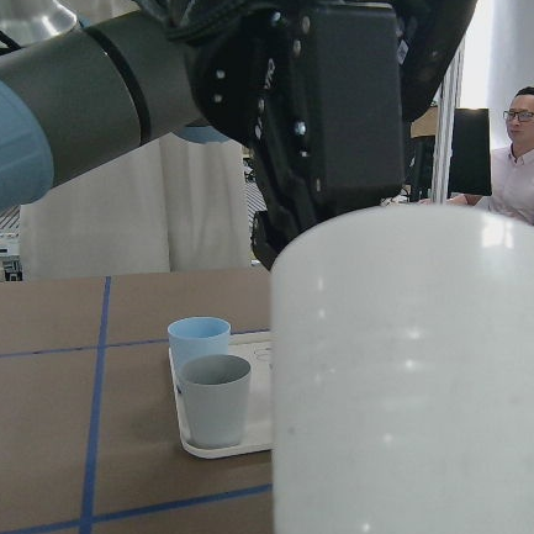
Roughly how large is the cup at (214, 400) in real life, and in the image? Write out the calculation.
Actual size ≈ 10.0 cm
Opposite edges: (214, 355), (214, 448)
Size in pixels = 448 - 355 = 93 px
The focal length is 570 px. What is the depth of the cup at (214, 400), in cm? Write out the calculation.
Depth = focal length × actual size / size in pixels = 570 × 10.0 / 93 = 61.3 cm
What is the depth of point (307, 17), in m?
0.216
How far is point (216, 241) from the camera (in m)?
1.872
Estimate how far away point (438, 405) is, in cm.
13.8
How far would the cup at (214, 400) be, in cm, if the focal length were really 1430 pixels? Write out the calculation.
Depth = focal length × actual size / size in pixels = 1430 × 10.0 / 93 = 153.8 cm
